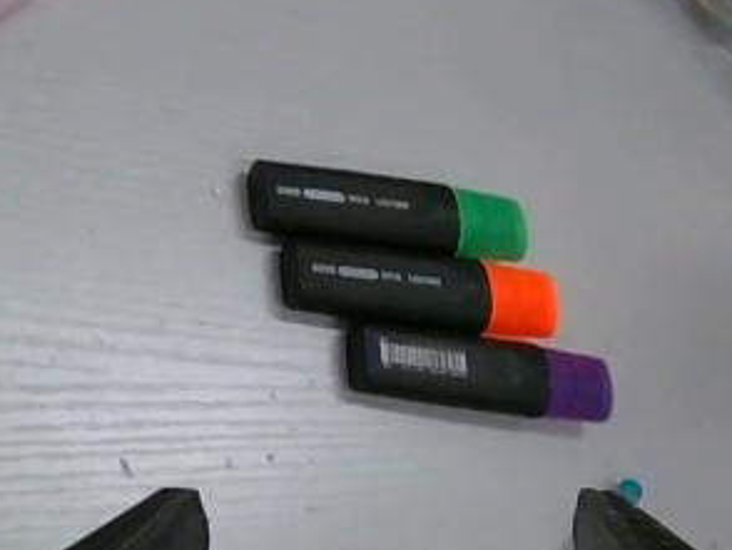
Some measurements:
(1) How much farther into the scene does point <675, 41> lie than the orange marker near <414, 289> (inches)?
Solution: Around 7.1 inches deeper.
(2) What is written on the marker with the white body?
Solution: No marker has a white body; they're all black.
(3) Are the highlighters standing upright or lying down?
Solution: Lying down
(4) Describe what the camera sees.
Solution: Three black-bodied markers with green, orange and purple ends lie side by side on a pale, lightly grained surface. The tips of two dark gripper fingers show at the bottom edge, with a small teal object by the right one. Bits of other things are just visible in the top corners.
